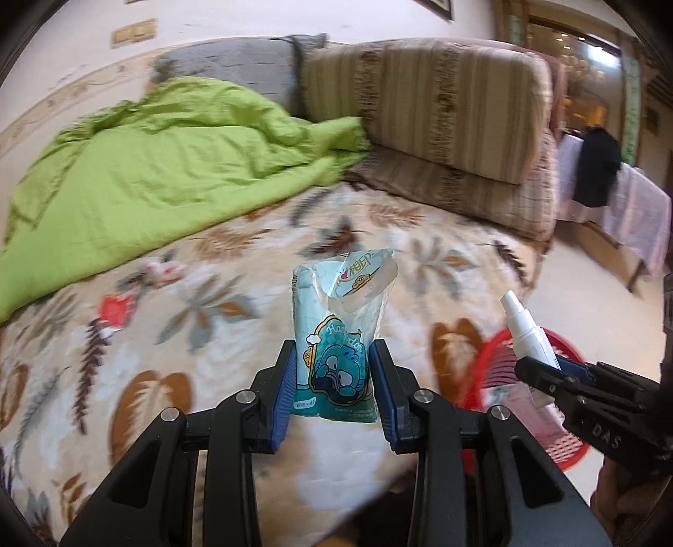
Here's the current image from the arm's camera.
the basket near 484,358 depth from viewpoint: 248 mm
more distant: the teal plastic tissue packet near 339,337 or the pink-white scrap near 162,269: The pink-white scrap
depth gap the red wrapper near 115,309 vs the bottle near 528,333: 159 mm
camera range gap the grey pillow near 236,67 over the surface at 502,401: 321 mm
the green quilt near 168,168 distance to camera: 510 mm
